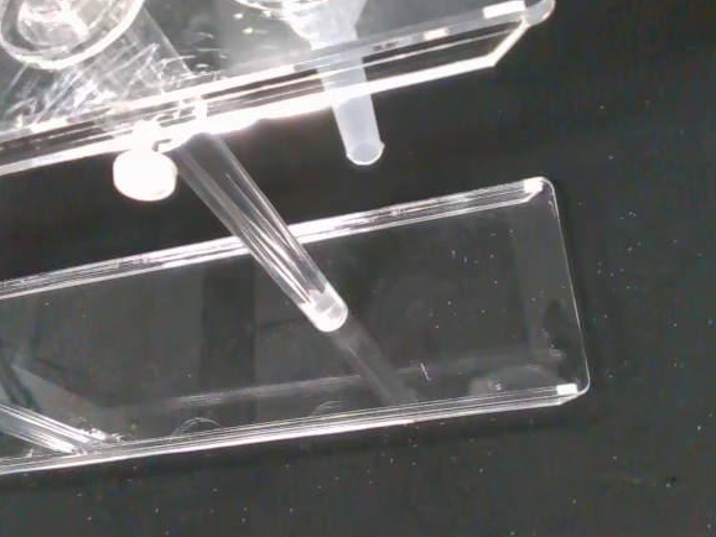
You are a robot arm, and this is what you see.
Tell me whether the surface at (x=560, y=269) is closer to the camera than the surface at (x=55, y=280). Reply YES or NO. YES
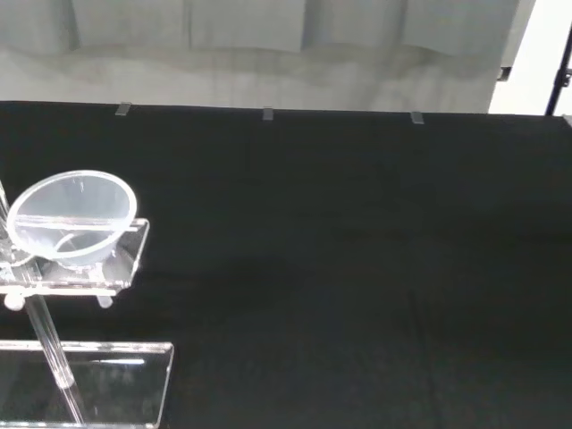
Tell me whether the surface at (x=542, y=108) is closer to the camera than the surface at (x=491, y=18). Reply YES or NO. NO
